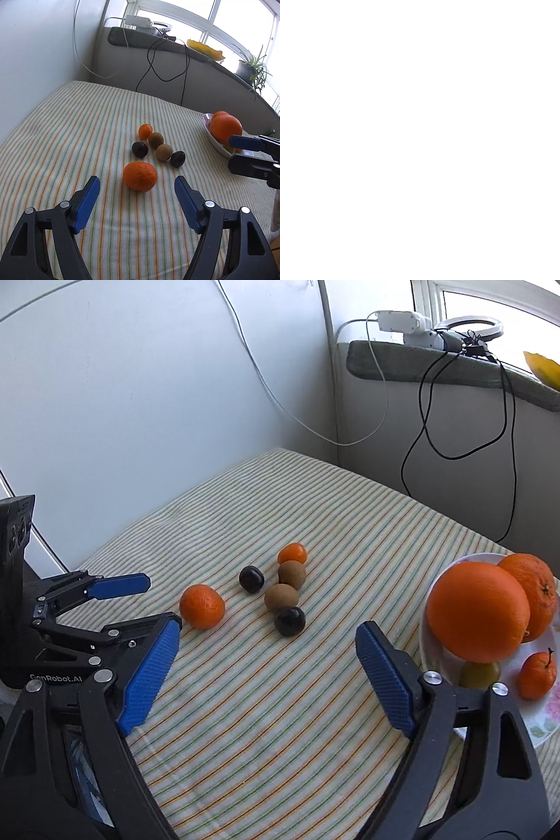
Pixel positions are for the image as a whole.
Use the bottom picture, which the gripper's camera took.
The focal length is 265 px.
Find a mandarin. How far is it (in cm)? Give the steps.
Location: (202, 605)
Endpoints: (182, 594), (220, 621)
Size in the image = sqrt((220 - 182)^2 + (621 - 594)^2) = 47 px
Actual size: about 3.9 cm
Distance from the camera = focal length * actual size / size in the image = 265 * 3.9 / 47 = 22.0 cm
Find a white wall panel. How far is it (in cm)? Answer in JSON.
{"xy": [113, 409], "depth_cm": 27.1}
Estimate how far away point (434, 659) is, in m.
0.14
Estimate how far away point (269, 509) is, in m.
0.33
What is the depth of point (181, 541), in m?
0.32
